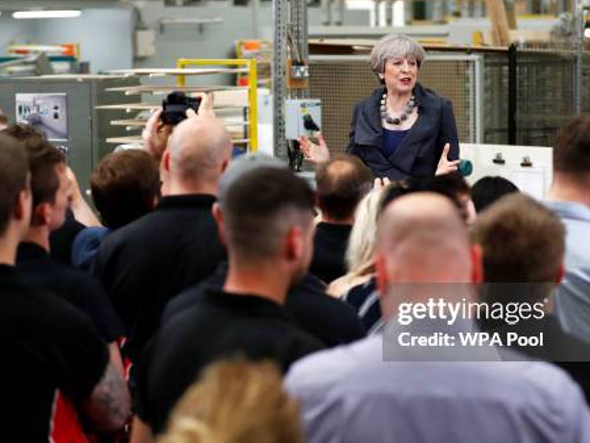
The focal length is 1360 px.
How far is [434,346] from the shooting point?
2230mm

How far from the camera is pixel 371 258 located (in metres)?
3.66

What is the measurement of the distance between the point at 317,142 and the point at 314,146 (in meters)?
0.20

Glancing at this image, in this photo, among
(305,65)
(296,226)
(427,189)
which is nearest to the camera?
(296,226)

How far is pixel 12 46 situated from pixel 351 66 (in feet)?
26.3

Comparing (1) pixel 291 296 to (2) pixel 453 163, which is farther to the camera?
(2) pixel 453 163

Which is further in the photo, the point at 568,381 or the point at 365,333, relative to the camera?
the point at 365,333

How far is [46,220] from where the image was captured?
3423 millimetres

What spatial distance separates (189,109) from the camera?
5.12 meters

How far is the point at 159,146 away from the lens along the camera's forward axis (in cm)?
509

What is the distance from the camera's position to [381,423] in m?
2.10

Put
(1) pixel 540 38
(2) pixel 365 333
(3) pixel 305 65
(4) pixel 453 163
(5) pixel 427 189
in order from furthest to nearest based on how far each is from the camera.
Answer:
1. (1) pixel 540 38
2. (3) pixel 305 65
3. (4) pixel 453 163
4. (5) pixel 427 189
5. (2) pixel 365 333

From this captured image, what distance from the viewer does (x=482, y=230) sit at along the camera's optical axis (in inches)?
106

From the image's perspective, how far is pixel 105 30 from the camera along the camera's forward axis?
15.7m

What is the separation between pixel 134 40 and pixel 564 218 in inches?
495

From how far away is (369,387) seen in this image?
2.12m

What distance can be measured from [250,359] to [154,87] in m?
5.10

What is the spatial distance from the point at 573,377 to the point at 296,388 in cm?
70

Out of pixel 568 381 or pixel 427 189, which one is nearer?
pixel 568 381

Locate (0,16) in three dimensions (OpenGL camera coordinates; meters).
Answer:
(-3.44, 2.39, -15.98)

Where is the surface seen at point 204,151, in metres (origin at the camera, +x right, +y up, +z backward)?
(-0.24, 0.19, -3.68)

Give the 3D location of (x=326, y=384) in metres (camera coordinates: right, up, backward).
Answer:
(0.05, -0.26, -2.13)

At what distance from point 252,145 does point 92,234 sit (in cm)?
322
